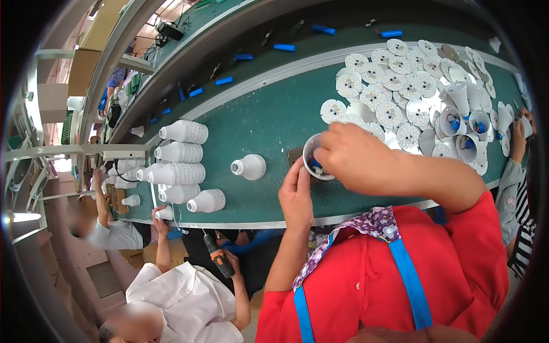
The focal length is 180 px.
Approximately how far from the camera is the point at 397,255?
162 mm

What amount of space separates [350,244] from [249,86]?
45.9cm

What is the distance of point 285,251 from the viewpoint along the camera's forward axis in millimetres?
305

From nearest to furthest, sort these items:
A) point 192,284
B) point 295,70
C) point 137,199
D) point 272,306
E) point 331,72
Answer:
point 272,306 < point 331,72 < point 295,70 < point 192,284 < point 137,199

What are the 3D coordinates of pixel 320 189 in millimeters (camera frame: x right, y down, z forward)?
(104, 24, 388)

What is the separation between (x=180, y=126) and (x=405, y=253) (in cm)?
54.7

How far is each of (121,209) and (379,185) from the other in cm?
144.0

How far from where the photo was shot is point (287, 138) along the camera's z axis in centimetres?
41.4

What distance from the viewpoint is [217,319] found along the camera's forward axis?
578 mm

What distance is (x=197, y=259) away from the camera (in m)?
0.73

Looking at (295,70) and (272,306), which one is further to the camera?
(295,70)

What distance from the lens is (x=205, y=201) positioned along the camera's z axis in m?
0.46

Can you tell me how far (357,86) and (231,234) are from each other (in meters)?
0.98

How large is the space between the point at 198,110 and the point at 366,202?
57.5 centimetres

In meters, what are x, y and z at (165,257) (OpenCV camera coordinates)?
(-0.525, 0.382, 0.674)

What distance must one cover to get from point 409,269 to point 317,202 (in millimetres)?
266

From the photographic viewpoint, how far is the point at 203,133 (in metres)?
0.50

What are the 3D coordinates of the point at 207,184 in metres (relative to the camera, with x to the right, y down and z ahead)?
(-0.215, 0.017, 0.538)

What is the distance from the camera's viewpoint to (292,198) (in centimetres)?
28.7

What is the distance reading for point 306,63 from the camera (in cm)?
37.5

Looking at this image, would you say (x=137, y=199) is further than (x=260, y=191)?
Yes

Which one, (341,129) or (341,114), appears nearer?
(341,129)

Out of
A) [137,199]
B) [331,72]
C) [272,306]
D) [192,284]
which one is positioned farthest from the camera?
[137,199]
